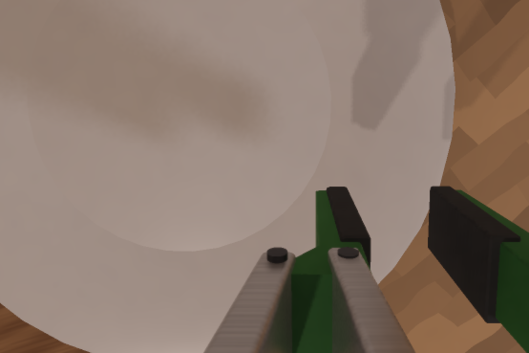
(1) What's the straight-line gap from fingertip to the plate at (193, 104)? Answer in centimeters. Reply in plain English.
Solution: Measured at the fingertips, my distance to the plate at (193, 104) is 10.5 cm.
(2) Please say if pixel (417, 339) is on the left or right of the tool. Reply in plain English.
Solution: To bring the tool in line with pixel (417, 339), nudge it right.
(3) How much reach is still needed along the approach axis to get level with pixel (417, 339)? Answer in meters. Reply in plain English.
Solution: The gripper's remaining advance to be level with pixel (417, 339) is 0.059 m.
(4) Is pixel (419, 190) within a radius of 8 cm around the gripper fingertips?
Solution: Yes.
